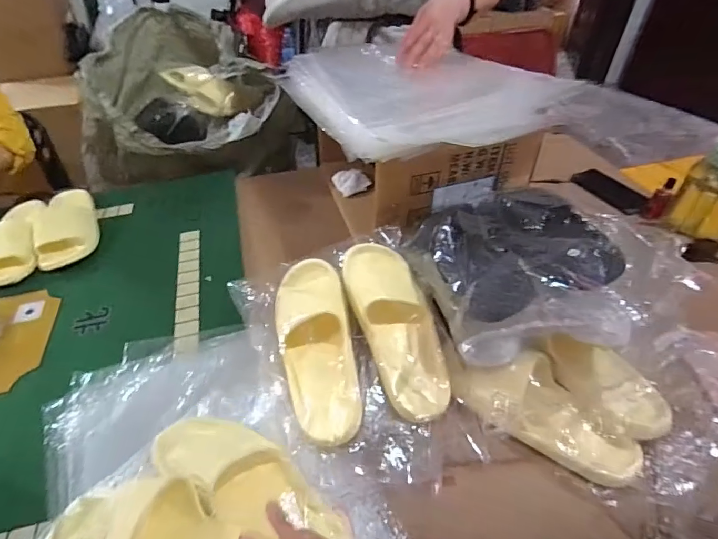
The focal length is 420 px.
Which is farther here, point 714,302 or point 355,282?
point 714,302

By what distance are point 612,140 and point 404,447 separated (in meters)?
2.060

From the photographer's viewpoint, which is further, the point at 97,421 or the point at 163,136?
the point at 163,136

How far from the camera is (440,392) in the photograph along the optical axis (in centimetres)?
54.6

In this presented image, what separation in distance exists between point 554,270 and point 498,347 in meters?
0.127

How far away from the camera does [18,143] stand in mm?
937

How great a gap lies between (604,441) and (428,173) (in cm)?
41.8

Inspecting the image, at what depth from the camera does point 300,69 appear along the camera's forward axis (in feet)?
2.494

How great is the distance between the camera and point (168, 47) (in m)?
1.202

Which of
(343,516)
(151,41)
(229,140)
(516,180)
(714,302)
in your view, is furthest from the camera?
(151,41)

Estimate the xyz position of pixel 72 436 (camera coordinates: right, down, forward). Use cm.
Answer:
(-35.6, 20.8, 50.9)

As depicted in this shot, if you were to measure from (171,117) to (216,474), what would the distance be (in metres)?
0.887

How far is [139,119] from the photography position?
3.374 ft

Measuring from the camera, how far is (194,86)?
1069 millimetres

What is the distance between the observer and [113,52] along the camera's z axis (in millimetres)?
1011

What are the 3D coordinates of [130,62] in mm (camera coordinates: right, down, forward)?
(-609, -551, 1099)

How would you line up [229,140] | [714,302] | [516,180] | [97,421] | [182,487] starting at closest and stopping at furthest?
1. [182,487]
2. [97,421]
3. [516,180]
4. [714,302]
5. [229,140]

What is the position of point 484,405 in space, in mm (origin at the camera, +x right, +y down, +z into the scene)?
(154, 168, 525)

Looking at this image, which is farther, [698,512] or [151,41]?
[151,41]

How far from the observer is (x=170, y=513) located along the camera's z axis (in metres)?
0.379

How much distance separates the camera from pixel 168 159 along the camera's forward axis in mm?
859

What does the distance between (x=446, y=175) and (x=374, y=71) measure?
0.253 m

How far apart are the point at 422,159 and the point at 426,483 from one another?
429mm
